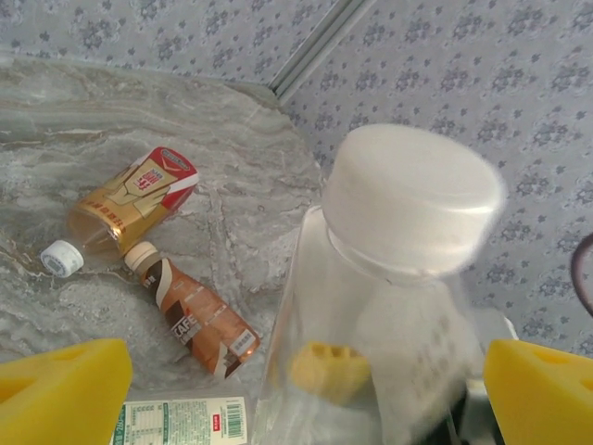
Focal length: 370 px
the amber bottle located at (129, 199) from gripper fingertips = 320 millimetres.
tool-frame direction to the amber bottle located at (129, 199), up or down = Down.
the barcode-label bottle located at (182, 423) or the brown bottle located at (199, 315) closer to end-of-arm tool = The barcode-label bottle.
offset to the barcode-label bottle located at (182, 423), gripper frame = 97 millimetres left, 194 millimetres down, 119 millimetres forward.
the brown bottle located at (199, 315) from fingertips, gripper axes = 106 millimetres left, 169 millimetres down, 219 millimetres forward.
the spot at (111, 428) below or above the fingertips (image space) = Below.
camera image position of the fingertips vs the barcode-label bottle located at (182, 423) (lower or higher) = Higher.
